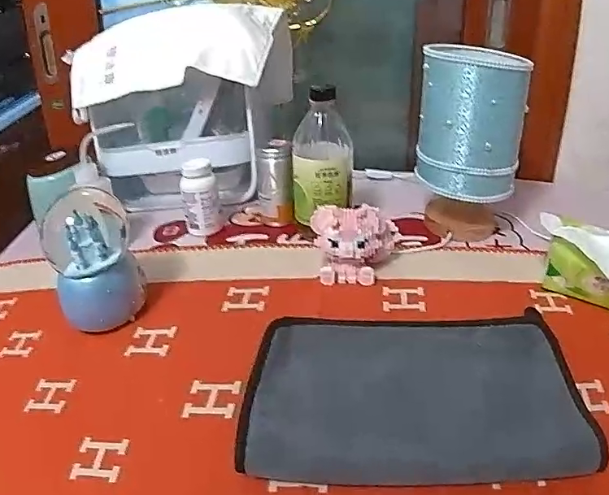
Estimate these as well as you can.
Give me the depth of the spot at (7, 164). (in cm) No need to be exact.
Approximately 176 cm.

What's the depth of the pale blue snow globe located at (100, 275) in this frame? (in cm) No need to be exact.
Approximately 50 cm.

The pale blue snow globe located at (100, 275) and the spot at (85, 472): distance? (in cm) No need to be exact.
Approximately 21 cm.

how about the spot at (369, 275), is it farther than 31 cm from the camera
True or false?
True.

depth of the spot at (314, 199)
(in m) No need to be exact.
Approximately 0.61 m.

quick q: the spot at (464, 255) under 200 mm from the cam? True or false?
False.

